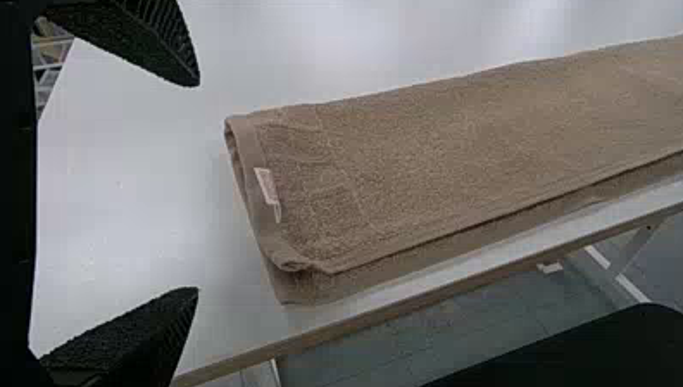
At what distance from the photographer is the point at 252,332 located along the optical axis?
0.646 ft

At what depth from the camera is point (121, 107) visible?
13.45 inches

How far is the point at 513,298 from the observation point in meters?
1.12

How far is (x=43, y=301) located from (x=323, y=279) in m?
0.15

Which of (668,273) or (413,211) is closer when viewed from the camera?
(413,211)

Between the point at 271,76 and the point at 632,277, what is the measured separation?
1272 mm

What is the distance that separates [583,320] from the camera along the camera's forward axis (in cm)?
104.3

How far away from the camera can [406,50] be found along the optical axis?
0.43 m

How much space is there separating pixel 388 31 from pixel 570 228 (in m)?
0.34

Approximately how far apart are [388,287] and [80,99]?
0.34 m

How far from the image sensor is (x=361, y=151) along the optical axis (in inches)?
11.17

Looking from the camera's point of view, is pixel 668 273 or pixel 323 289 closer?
pixel 323 289

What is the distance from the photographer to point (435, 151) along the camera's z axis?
28.7 cm

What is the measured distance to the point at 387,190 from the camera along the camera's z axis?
25.5cm

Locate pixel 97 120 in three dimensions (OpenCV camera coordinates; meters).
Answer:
(-0.214, -0.064, 0.329)

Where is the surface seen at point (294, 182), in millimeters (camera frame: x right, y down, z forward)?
(-32, -8, 256)

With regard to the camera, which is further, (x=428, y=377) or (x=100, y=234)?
(x=428, y=377)
